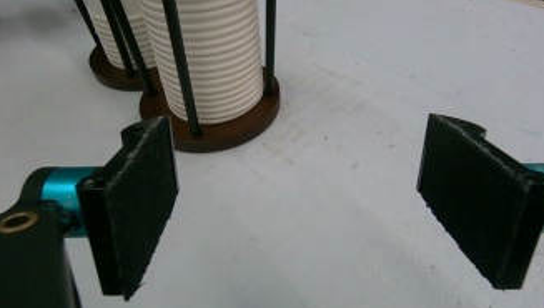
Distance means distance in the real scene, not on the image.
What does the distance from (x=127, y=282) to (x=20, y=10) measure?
0.497 m

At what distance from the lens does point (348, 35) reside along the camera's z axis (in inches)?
13.90

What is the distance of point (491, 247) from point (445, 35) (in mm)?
316

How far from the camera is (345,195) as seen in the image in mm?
217

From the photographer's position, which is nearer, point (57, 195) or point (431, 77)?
point (57, 195)

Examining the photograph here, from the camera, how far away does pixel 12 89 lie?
0.318 meters

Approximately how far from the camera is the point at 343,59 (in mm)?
323

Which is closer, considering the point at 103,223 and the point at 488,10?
the point at 103,223

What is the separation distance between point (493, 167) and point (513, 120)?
0.216 metres

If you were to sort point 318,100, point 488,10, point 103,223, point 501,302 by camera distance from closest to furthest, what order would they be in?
point 103,223 < point 501,302 < point 318,100 < point 488,10

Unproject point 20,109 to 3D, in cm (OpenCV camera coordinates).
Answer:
(-20.7, -3.7, 29.6)

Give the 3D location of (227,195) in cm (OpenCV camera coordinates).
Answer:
(-2.7, 2.5, 22.2)

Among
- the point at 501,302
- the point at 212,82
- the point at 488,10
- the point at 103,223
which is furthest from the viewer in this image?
the point at 488,10

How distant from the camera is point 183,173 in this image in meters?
0.236

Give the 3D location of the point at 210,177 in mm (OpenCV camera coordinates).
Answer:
(-39, 15, 232)

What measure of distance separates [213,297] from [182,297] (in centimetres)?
1.6

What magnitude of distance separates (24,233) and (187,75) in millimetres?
157

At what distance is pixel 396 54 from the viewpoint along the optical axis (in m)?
0.324

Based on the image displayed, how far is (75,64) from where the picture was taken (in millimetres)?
342

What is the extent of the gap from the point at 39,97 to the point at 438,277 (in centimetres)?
32.7

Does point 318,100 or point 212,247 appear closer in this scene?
point 212,247

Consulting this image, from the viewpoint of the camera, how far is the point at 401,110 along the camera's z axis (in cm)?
27.0

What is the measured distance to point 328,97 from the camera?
28.5cm
